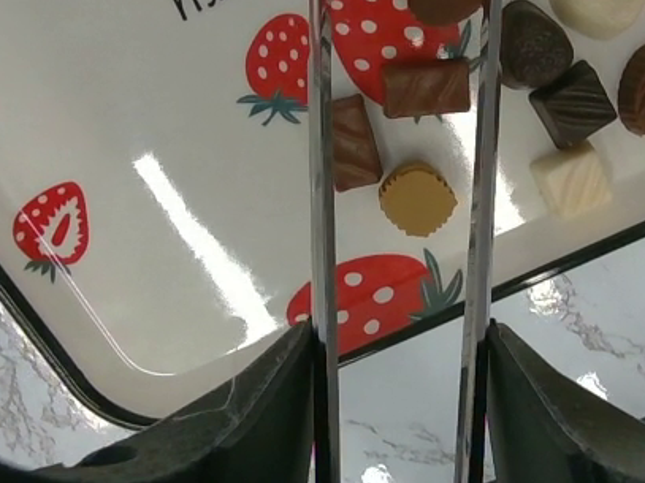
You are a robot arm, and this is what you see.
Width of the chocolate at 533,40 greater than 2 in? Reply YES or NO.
NO

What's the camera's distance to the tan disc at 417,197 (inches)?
9.7 in

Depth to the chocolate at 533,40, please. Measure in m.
0.232 m

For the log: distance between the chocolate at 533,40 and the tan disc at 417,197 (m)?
0.074 m

